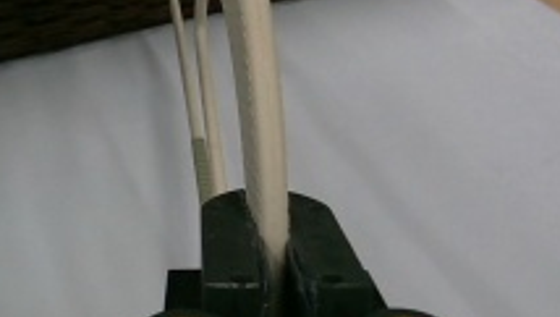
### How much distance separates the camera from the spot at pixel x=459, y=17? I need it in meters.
Approx. 0.423 m

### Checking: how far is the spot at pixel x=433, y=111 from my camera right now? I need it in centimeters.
Approx. 34.2 cm

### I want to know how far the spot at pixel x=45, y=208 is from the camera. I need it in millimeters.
Approx. 261 mm

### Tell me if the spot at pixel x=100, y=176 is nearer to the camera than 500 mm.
Yes

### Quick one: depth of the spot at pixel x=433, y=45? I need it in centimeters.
Approx. 39.3 cm

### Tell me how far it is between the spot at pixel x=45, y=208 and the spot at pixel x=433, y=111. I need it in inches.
Approx. 8.7 in

